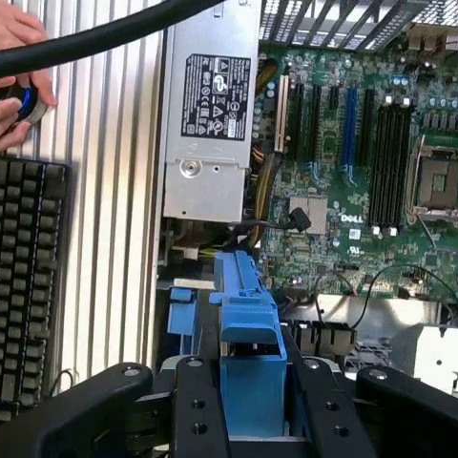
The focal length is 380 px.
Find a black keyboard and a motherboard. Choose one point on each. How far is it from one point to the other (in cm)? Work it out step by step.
Black keyboard: at (11, 199), depth ≈ 43.7 cm
Motherboard: at (400, 145), depth ≈ 44.1 cm
Offset across the image ≈ 46.2 cm
Depth offset = 44.1 - 43.7 = 0.4 cm
Straight-line distance = √(offset across the image² + depth offset²) = √(46.2² + 0.4²) = 46.2 cm
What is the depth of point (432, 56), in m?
0.431
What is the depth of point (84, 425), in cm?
8.5
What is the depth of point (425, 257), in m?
0.454
